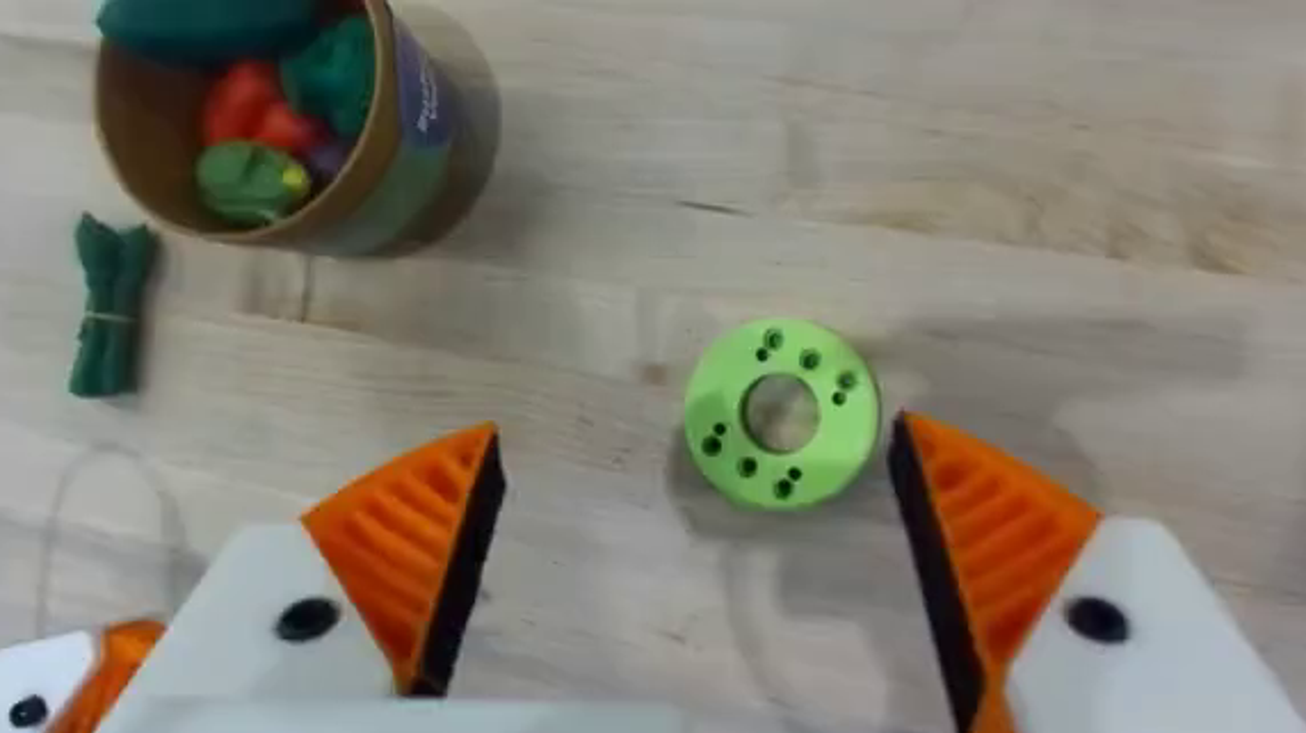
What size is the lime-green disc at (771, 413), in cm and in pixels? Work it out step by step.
True span ~ 8.8 cm
Edge pixels: (686, 413), (877, 413)
Apparent span = 877 - 686 = 191 px
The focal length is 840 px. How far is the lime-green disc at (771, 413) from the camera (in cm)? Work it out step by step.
Depth = focal length * true span / apparent span = 840 * 8.8 / 191 = 38.7 cm
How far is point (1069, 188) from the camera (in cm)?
37.9
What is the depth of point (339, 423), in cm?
45.2
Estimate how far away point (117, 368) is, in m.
0.464
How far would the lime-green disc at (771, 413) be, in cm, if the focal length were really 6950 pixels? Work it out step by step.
Depth = focal length * true span / apparent span = 6950 * 8.8 / 191 = 320.2 cm
